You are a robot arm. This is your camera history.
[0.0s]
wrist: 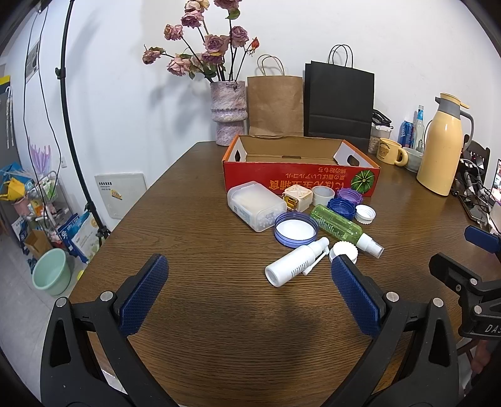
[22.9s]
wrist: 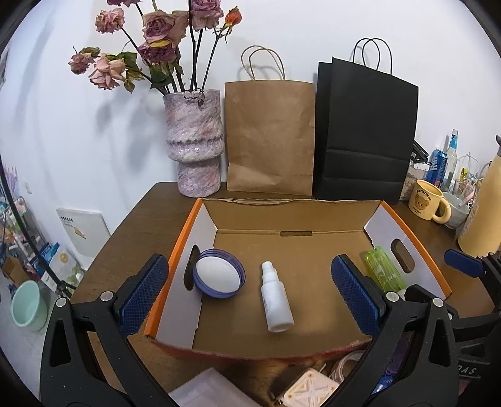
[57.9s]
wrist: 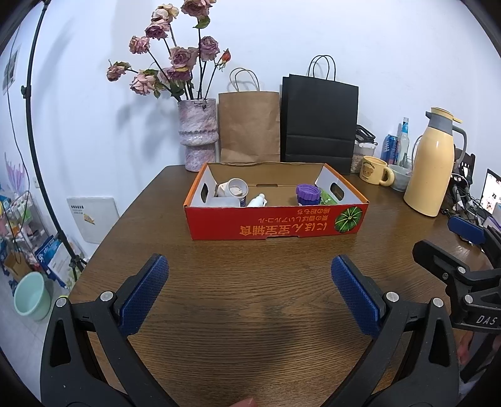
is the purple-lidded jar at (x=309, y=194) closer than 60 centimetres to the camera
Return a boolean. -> true
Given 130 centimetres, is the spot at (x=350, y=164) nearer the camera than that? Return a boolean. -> true
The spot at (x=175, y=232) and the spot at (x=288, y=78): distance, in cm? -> 53.1
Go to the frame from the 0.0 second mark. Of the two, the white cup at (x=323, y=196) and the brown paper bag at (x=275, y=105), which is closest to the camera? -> white cup
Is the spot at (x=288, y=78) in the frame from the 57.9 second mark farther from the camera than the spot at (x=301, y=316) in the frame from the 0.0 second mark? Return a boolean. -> true
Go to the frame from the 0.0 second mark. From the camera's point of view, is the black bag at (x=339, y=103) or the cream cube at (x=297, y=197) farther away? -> black bag
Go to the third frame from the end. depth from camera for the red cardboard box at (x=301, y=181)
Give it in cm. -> 36.0
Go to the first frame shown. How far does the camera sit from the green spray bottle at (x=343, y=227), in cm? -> 25.4
